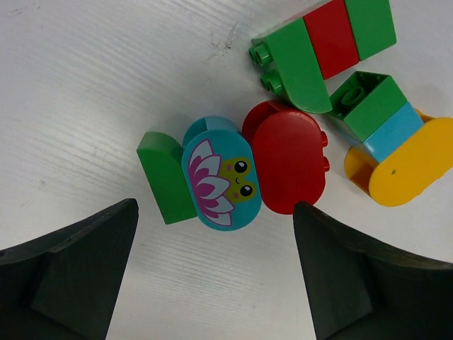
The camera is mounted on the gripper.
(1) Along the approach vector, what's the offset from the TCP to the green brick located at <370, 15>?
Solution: 0.054 meters
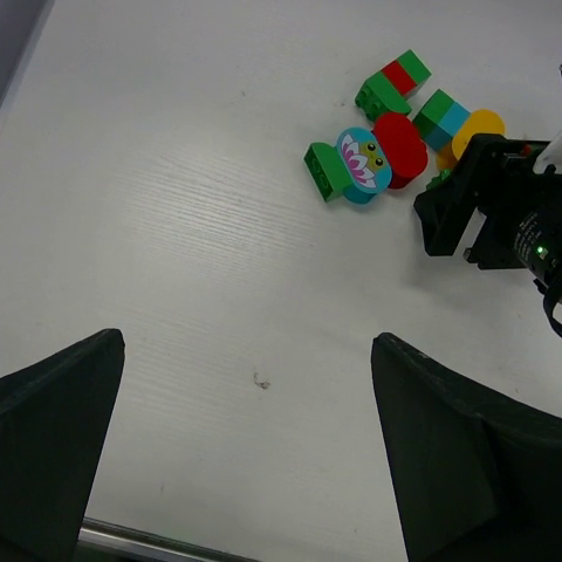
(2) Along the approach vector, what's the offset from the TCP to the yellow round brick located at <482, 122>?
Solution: 0.300 meters
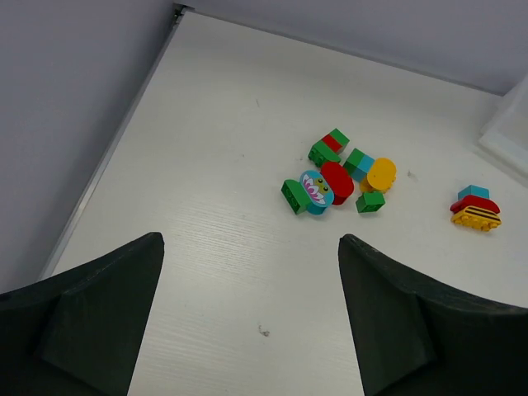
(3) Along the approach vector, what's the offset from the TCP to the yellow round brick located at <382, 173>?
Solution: 0.273 meters
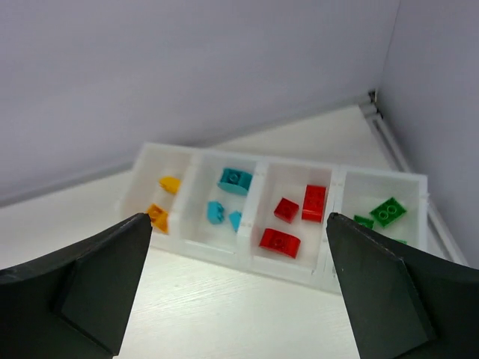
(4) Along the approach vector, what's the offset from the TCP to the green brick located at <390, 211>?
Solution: 0.181 meters
